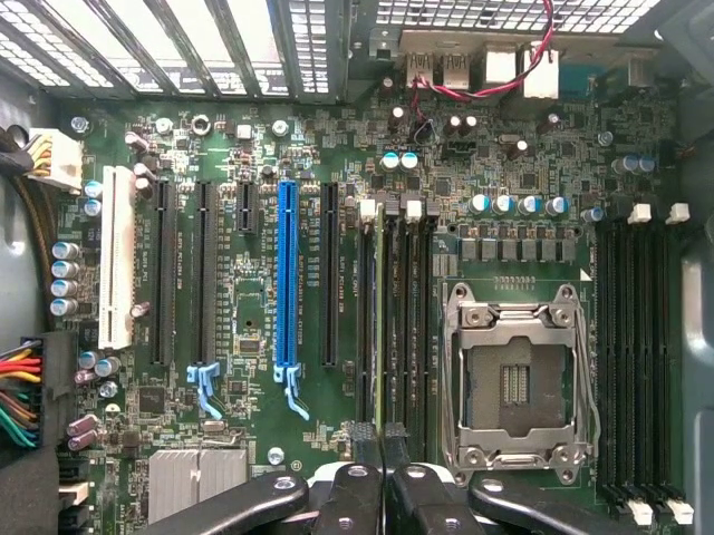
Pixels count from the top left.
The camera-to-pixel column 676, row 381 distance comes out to 229 mm.
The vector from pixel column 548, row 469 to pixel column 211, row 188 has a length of 221 mm.
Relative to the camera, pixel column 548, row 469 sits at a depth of 225 mm.
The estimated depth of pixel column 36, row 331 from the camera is 211 mm.
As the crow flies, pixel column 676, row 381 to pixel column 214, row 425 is 239 mm.
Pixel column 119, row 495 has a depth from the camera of 214 mm.
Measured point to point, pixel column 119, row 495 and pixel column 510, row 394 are 201 mm apart.
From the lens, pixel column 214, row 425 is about 215 mm away.
